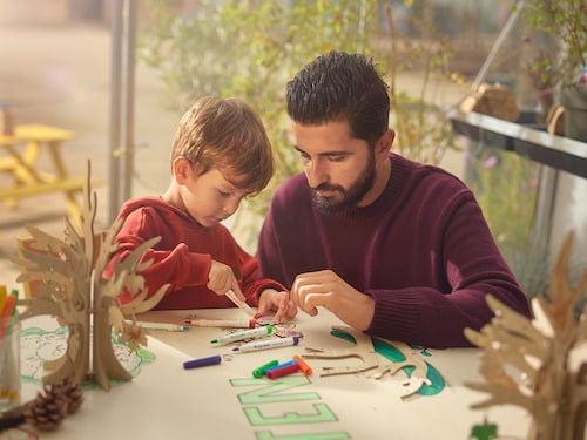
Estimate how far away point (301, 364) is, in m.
1.266
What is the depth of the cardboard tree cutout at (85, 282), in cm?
115.8
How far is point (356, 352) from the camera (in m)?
1.336
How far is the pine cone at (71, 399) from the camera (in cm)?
106.4
